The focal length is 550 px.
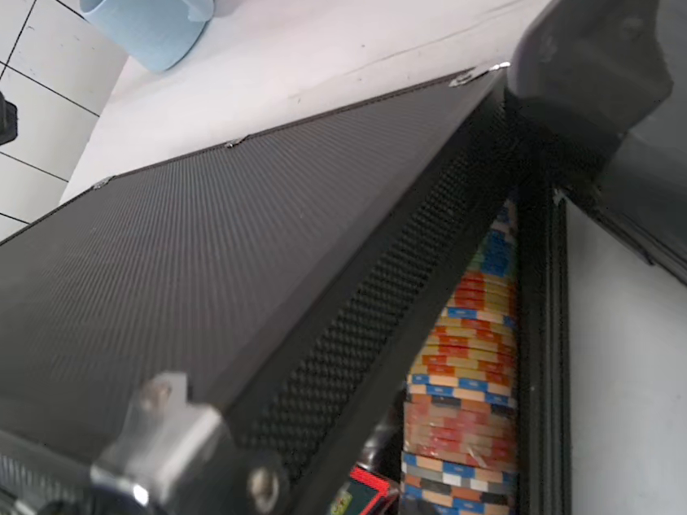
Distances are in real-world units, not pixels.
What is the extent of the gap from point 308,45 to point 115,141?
25.9 centimetres

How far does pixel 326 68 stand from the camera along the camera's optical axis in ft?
1.246

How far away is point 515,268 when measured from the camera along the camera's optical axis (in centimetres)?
24.6

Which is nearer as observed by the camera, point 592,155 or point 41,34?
point 592,155

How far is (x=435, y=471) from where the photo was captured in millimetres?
224

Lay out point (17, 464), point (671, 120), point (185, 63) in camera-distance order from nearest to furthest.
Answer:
point (17, 464) → point (671, 120) → point (185, 63)

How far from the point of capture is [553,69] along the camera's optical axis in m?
0.167

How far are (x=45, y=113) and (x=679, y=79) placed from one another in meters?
0.614

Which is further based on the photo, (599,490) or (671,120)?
(599,490)

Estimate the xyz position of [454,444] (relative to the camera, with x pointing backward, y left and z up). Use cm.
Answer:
(-22.4, -3.9, -6.6)

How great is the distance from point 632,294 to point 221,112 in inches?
12.51

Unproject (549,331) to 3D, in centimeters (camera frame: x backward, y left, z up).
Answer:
(-23.7, -7.8, -2.6)

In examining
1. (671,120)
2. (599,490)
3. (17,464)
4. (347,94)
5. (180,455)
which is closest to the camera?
(180,455)

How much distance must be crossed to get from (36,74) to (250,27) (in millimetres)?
280

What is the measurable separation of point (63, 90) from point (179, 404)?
0.607 m

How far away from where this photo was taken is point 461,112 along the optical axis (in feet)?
0.586

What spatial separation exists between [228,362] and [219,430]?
0.016 m

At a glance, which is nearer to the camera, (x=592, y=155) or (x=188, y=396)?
(x=188, y=396)

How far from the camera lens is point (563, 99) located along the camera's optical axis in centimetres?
16.3

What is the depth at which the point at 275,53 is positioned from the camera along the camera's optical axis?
1.377ft

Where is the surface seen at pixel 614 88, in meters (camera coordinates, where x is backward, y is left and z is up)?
(-0.155, -0.068, 0.042)

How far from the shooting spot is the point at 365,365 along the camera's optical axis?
116 millimetres

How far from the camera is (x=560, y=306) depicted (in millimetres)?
241
